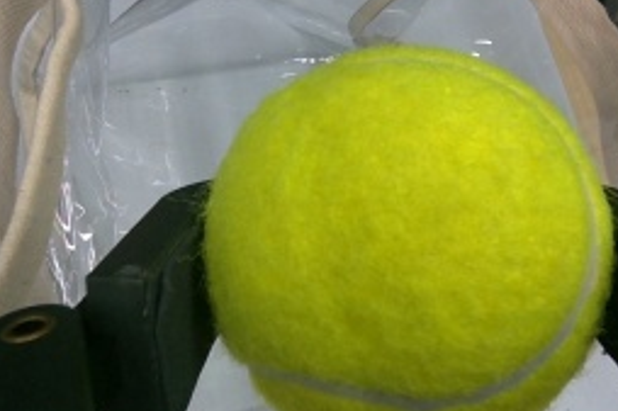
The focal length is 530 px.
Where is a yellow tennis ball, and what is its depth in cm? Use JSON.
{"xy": [405, 251], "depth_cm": 6.8}
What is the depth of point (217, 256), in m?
0.079
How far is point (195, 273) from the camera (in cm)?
7.9
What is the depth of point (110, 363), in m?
0.068
